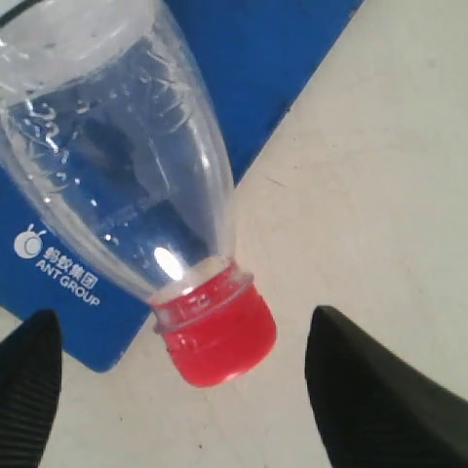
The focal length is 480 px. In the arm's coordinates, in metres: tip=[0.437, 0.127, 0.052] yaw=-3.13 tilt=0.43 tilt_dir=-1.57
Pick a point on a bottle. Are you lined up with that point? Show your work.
Bottle: pixel (85, 92)
Going straight down, the gripper lands at: (190, 343)
Offset right in the picture ~ -0.029 m
Offset up in the picture ~ 0.065 m
Picture right, in the arm's axes = (cos(yaw), sin(yaw)) = (cos(-3.13), sin(-3.13)) = (-1.000, -0.012)
Picture up, in the arm's axes = (-sin(yaw), cos(yaw)) = (0.012, -1.000)
Move = offset right * picture right + offset up * picture up = -0.029 * (-1.000, -0.012) + 0.065 * (0.012, -1.000) = (0.030, -0.065) m
Target = tip + move = (0.437, 0.127) + (0.030, -0.065) = (0.467, 0.062) m
Length of the move = sqrt(0.030**2 + (-0.065)**2) = 0.072 m
Lined up (within 0.02 m)? 0.072 >= 0.02, so no
